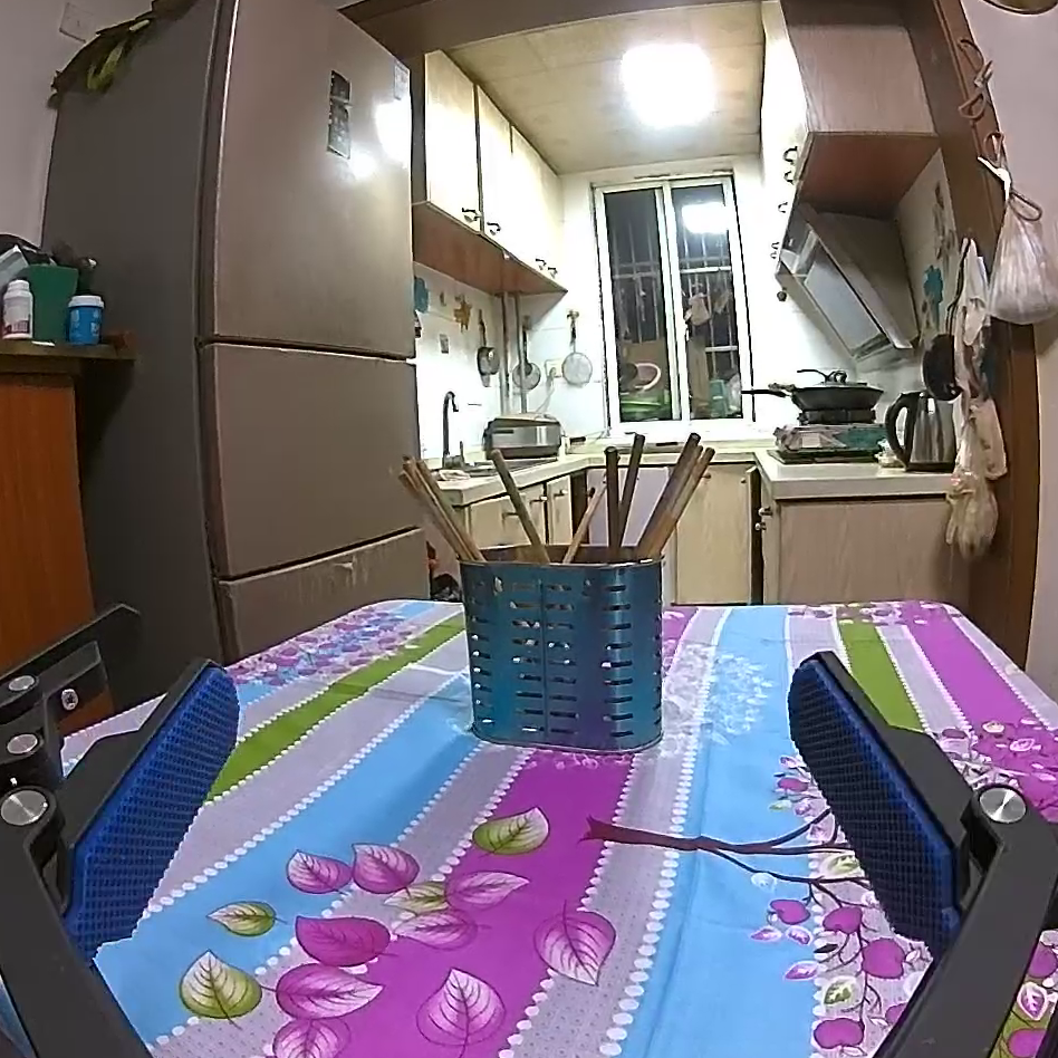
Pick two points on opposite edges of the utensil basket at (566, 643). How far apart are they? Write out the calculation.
True span ≈ 13.8 cm
Edge pixels: (469, 649), (660, 649)
Span in the image = 660 − 469 = 191 px
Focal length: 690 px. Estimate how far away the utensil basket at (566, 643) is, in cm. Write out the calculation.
Depth = focal length × true span / span in the image = 690 × 13.8 / 191 = 49.9 cm
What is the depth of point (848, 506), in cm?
149.6
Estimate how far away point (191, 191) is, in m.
0.933
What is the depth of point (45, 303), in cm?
85.6
